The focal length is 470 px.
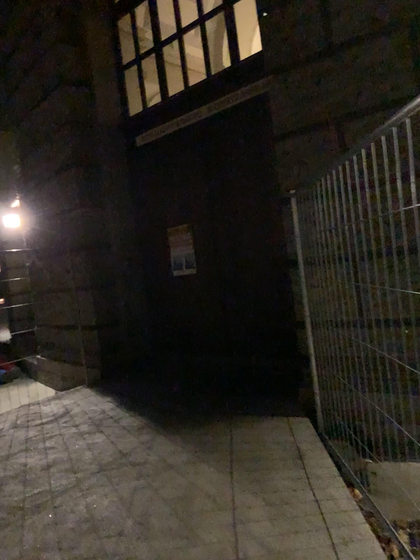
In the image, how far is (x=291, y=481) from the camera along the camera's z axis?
264 centimetres

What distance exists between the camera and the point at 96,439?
363 cm

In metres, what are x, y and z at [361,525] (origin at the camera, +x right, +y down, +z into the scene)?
(0.71, 1.18, 2.19)

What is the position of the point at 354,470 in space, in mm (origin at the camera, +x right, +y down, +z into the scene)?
(823, 1112, 2641)

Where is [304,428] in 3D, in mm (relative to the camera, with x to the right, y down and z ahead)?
(674, 1098, 3309)

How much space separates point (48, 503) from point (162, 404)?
5.25 feet

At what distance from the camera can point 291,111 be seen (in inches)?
145

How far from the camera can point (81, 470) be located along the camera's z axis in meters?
3.13

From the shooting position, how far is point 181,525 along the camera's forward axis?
93.6 inches

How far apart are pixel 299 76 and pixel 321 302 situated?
180 cm

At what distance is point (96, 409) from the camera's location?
14.4 ft

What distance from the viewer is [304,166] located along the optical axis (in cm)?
364

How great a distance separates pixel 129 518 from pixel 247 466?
2.55ft

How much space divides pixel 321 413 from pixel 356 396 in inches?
32.6

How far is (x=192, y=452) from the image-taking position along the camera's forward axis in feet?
10.4

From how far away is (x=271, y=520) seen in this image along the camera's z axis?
232 centimetres
